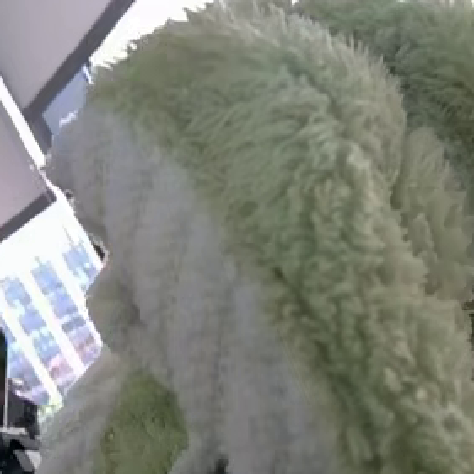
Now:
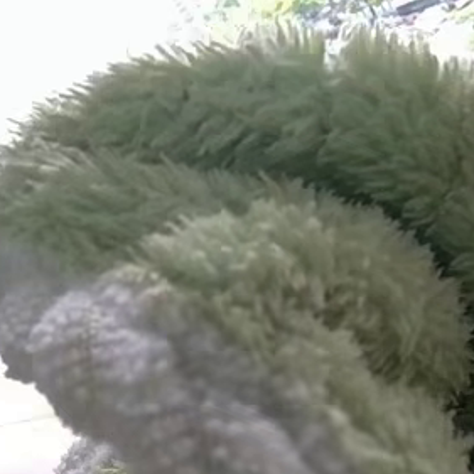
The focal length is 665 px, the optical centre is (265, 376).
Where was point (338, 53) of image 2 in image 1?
moved
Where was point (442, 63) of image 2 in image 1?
moved
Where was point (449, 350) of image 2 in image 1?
moved
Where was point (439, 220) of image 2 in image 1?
moved
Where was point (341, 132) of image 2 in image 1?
moved
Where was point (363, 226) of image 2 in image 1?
moved
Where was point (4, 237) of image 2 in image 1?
moved
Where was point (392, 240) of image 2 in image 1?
moved
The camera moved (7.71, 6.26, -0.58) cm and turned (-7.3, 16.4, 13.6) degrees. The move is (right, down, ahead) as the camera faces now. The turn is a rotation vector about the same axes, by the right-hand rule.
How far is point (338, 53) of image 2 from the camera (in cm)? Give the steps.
In image 1: it moved, so can't triangulate
Estimated depth ≈ 6.4 cm
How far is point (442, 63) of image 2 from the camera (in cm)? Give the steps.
In image 1: it moved, so can't triangulate
Estimated depth ≈ 6.4 cm
